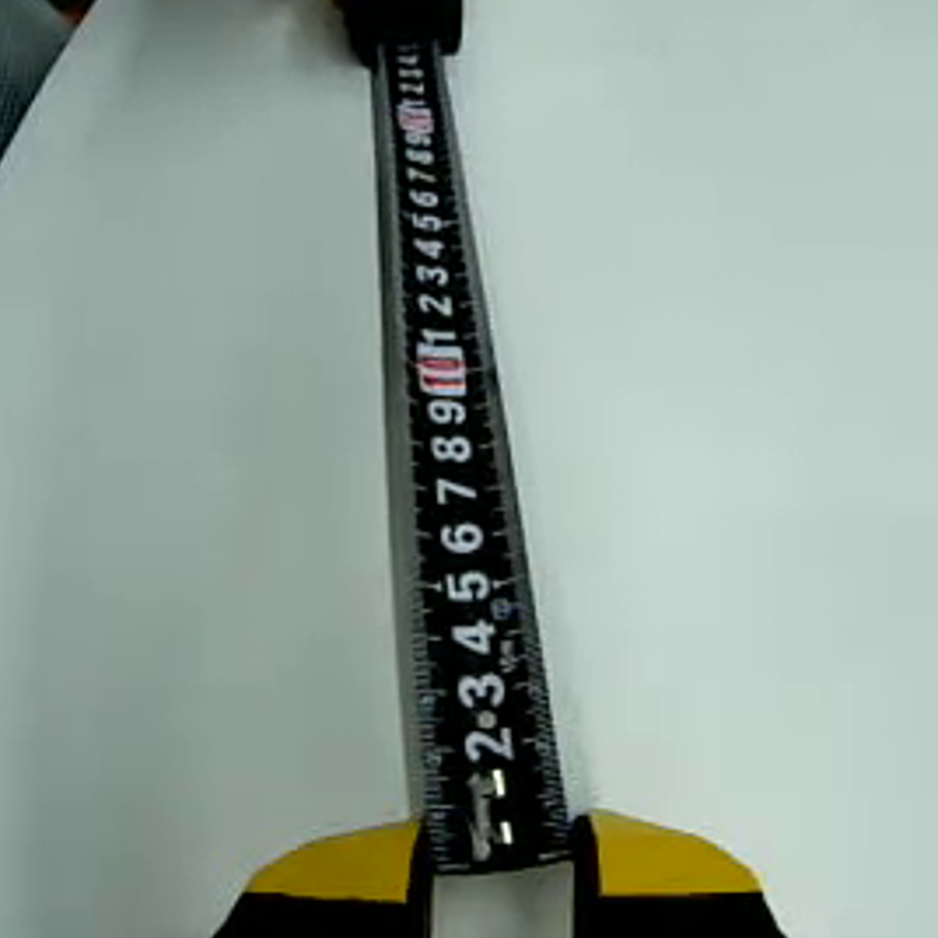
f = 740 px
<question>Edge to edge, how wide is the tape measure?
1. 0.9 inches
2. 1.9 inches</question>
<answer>1. 0.9 inches</answer>
